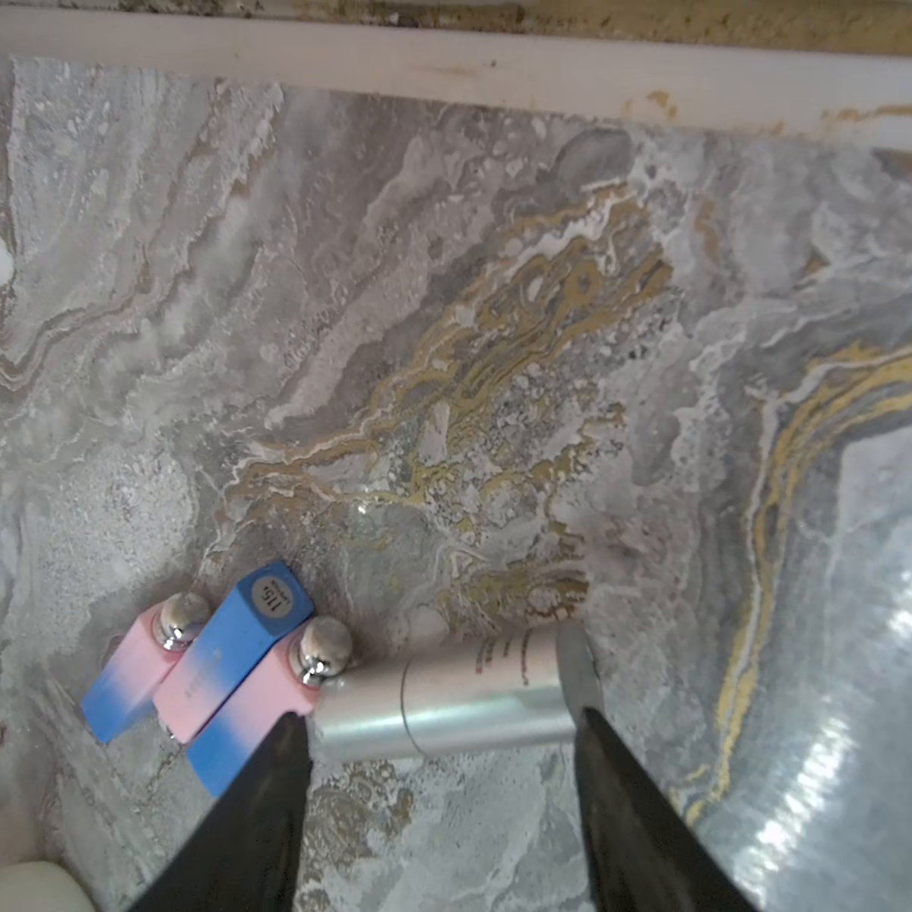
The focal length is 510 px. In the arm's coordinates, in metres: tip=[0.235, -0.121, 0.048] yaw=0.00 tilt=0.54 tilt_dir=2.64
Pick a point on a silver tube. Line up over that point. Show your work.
Silver tube: at (501, 691)
Going straight down, the gripper lands at: (496, 669)
Error right in the image ≈ 0.001 m
Error up in the image ≈ -0.004 m
Image right, in the arm's axes = (cos(yaw), sin(yaw)) = (cos(0.00), sin(0.00)) = (1.000, 0.000)
Image up, in the arm's axes = (-sin(yaw), cos(yaw)) = (0.000, 1.000)
Move = error right · image right + error up · image up = 0.001 · (1.000, 0.000) + (-0.004) · (0.000, 1.000) = (0.001, -0.004) m
Goal = tip + move = (0.235, -0.121) + (0.001, -0.004) = (0.236, -0.125) m
Distance to move = √(0.001² + (-0.004)²) = 0.004 m
Lined up to begin with (within 0.02 m)? 0.004 < 0.02, so yes
